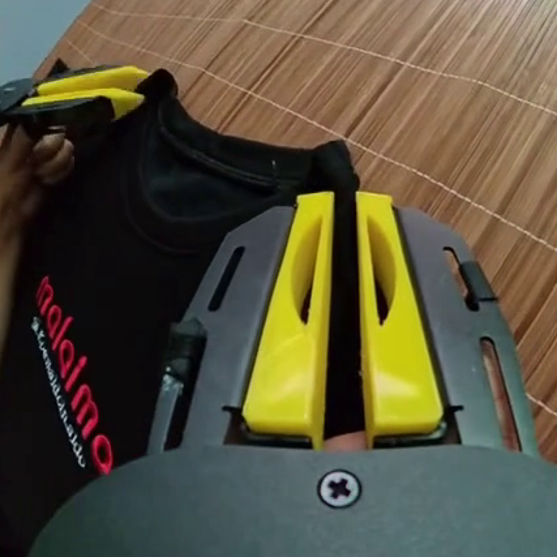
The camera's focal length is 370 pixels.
Pixel column 435, row 9 lies at roughly 8 inches from the camera.
Pixel column 155, row 5 appears at a camera distance of 20 inches.
The z-distance from the camera to pixel column 436, row 54 is 7 inches.
Pixel column 435, row 9 lies at a distance from pixel column 151, row 140 of about 10 inches.
From the viewpoint of this photo, pixel column 204, row 481 is 2 inches away.
A string stretched from pixel column 204, row 481 to pixel column 155, row 5 would measure 27 inches.
From pixel column 305, row 46 to pixel column 418, row 65 it is 4 inches.
From the lens, pixel column 305, row 46 is about 10 inches away.
